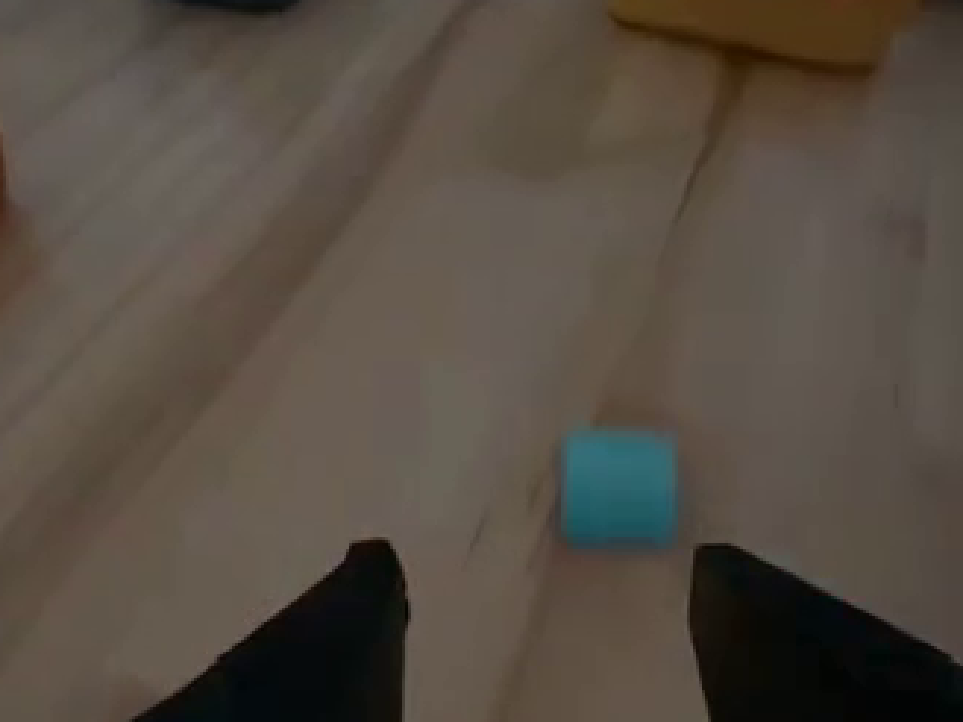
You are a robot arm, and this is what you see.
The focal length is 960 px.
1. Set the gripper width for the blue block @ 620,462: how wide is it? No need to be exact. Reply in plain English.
Somewhere near 3 centimeters.
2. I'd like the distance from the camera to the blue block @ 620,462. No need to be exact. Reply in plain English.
It's 26 centimeters away.
